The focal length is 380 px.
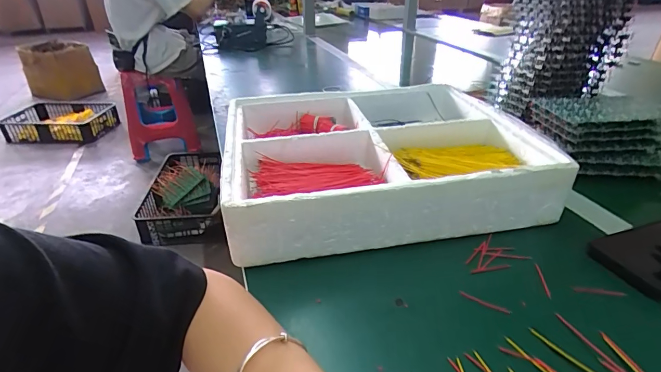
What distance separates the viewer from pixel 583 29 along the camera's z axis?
2.052 ft

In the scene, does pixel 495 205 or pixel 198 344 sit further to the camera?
pixel 495 205

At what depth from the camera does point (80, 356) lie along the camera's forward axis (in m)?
0.23

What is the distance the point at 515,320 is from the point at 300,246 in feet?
0.68

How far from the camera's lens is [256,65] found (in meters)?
1.42

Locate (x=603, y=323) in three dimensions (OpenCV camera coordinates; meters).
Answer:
(0.234, 0.118, 0.332)

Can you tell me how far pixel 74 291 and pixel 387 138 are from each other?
15.83 inches

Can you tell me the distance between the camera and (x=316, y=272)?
15.77 inches

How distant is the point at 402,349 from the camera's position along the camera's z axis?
31.4 centimetres

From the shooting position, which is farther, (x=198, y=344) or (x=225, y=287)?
(x=225, y=287)

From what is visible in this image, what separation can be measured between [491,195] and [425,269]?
10.6cm

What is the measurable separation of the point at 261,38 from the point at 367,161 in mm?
1246

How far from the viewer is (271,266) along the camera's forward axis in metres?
0.40

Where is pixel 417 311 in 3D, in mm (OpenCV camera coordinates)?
(77, 111, 342)

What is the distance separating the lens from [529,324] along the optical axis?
12.97 inches

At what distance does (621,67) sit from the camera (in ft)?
3.55

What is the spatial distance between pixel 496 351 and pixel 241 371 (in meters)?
0.20

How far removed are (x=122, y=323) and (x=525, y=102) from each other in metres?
0.68

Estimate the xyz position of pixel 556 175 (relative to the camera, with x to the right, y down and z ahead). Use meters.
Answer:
(0.242, -0.012, 0.414)

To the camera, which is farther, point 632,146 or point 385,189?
point 632,146

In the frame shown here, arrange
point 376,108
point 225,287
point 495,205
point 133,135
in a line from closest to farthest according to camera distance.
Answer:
point 225,287 → point 495,205 → point 376,108 → point 133,135

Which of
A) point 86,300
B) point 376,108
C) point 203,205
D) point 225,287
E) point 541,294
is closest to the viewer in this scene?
point 86,300

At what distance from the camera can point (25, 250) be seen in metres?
0.21
